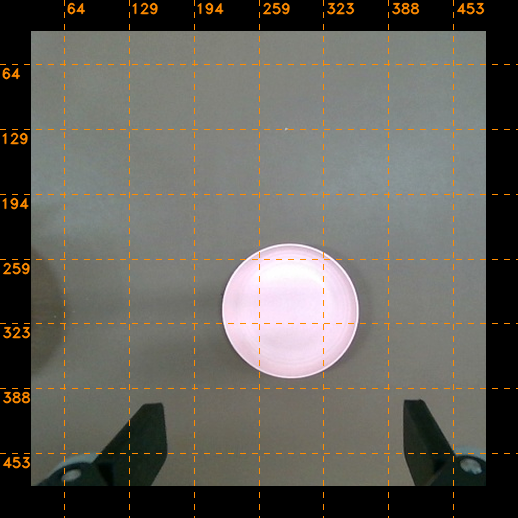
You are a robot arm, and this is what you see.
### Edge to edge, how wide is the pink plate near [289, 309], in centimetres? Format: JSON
{"result_cm": 19.7}

